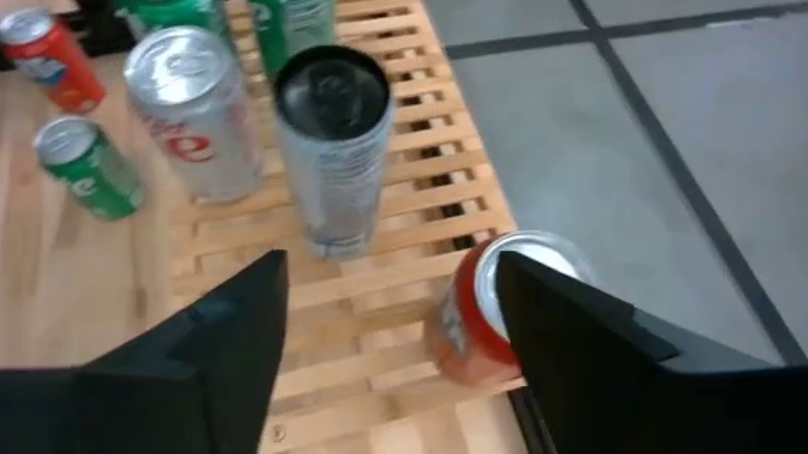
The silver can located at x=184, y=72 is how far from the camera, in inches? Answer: Roughly 9.8 inches.
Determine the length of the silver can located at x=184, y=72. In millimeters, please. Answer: 125 millimeters end to end.
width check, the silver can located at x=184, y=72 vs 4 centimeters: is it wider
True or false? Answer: True.
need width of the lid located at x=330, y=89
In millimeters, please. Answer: Around 51 millimeters, I'd say.
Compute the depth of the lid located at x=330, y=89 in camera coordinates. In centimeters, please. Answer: I'd say 20.5 centimeters.
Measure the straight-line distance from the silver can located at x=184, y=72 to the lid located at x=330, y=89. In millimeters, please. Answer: roughly 96 millimeters
